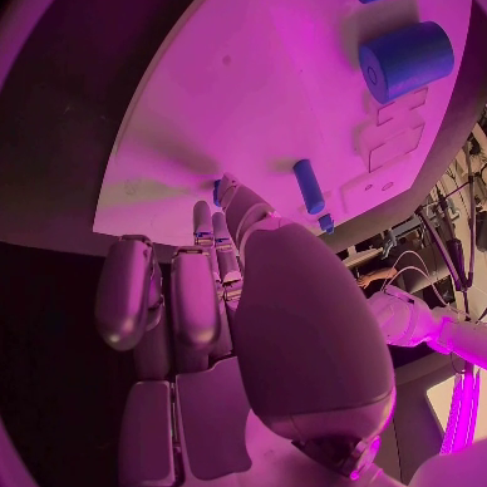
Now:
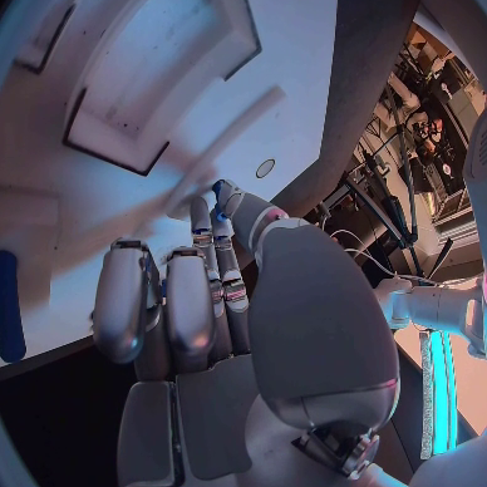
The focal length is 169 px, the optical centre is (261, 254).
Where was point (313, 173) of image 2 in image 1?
[401, 199]
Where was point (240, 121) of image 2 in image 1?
[391, 161]
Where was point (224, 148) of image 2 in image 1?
[382, 171]
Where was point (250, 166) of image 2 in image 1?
[383, 183]
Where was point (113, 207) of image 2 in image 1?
[333, 175]
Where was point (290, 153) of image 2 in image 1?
[399, 182]
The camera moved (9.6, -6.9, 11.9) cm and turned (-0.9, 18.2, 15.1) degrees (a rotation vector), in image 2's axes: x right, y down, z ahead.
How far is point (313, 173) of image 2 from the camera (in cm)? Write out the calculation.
Match in image 1: (401, 199)
Lens distortion: too large to triangulate
Estimated depth ≈ 29.9 cm
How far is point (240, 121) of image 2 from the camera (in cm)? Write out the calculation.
Match in image 1: (391, 161)
Lens distortion: too large to triangulate
Estimated depth ≈ 9.7 cm
